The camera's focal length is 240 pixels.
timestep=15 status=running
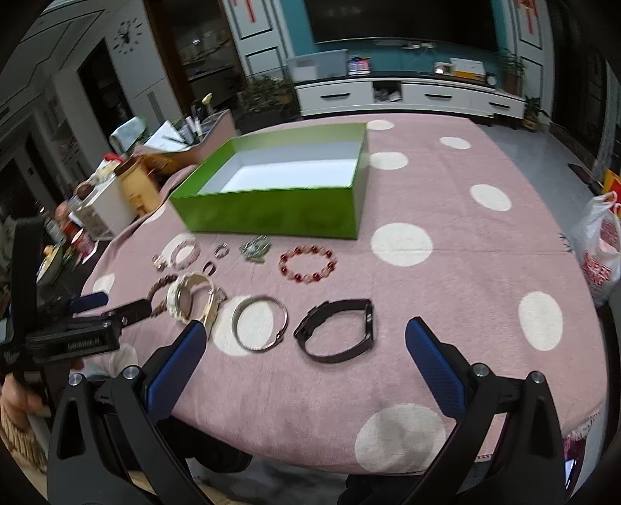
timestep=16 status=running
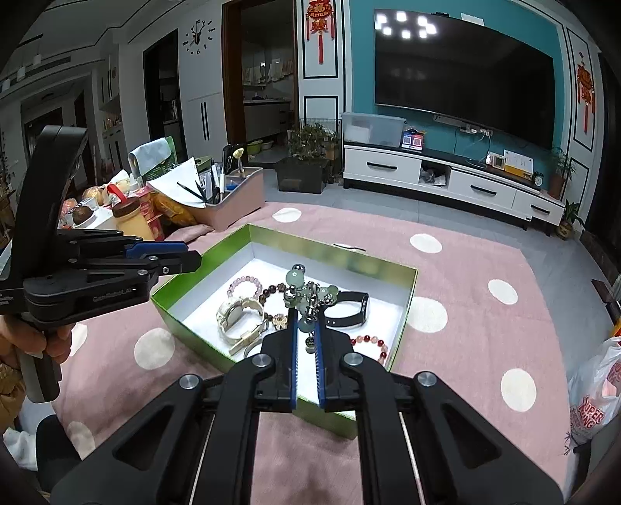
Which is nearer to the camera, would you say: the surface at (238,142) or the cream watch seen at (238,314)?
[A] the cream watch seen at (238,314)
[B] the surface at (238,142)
A

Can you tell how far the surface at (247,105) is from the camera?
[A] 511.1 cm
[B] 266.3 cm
B

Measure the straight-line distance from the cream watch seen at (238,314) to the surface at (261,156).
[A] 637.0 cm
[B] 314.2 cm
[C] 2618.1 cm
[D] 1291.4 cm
B

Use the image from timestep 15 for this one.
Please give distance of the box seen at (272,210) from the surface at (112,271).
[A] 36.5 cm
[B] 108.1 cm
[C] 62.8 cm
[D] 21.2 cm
A

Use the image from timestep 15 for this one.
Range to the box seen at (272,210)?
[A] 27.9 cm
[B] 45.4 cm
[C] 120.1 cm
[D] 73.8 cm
A

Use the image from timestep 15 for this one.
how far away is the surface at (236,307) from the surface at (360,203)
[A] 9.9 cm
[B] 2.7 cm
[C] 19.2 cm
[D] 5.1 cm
C

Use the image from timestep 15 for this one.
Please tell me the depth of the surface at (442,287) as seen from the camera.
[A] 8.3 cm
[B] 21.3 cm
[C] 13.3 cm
B

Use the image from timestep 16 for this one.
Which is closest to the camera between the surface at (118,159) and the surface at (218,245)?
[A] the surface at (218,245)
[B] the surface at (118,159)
A

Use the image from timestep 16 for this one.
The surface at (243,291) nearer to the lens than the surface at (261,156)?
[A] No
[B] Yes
B

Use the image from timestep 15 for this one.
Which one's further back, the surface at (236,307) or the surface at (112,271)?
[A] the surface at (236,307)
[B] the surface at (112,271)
B

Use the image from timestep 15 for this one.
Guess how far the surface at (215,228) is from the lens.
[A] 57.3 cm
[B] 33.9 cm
B

